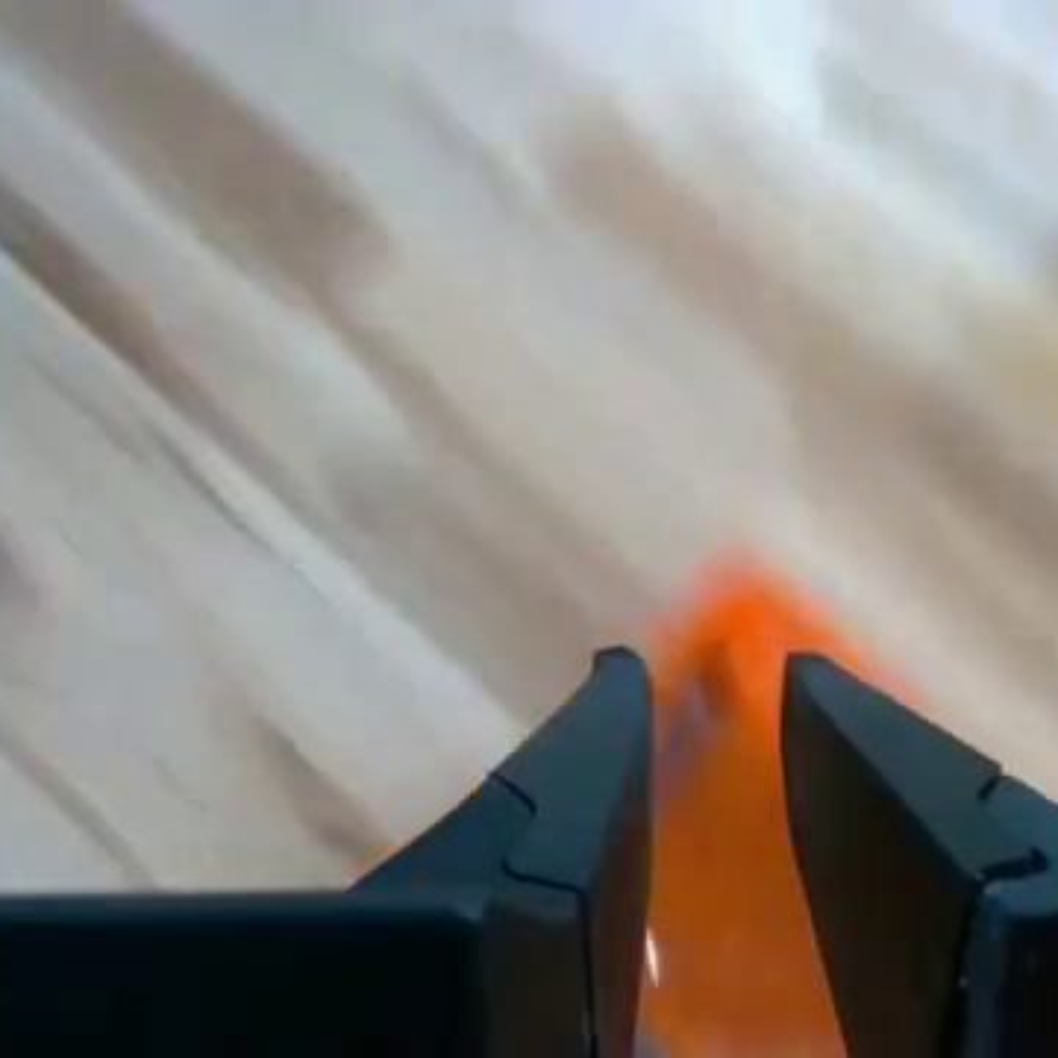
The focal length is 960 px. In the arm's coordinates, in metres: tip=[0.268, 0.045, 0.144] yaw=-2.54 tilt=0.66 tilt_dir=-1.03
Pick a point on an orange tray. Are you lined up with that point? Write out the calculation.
Orange tray: pixel (718, 768)
Going straight down, the gripper lands at: (654, 768)
Gap right in the picture ~ 0.018 m
Gap up in the picture ~ 0.000 m
Picture right, in the arm's axes = (cos(yaw), sin(yaw)) = (cos(-2.54), sin(-2.54)) = (-0.824, -0.566)
Picture up, in the arm's axes = (-sin(yaw), cos(yaw)) = (0.566, -0.824)
Move = gap right * picture right + gap up * picture up = 0.018 * (-0.824, -0.566) + 0.000 * (0.566, -0.824) = (-0.015, -0.010) m
Target = tip + move = (0.268, 0.045) + (-0.015, -0.010) = (0.253, 0.035) m
Length of the move = sqrt((-0.015)**2 + (-0.010)**2) = 0.018 m
Lined up (within 0.02 m)? 0.018 < 0.02, so yes
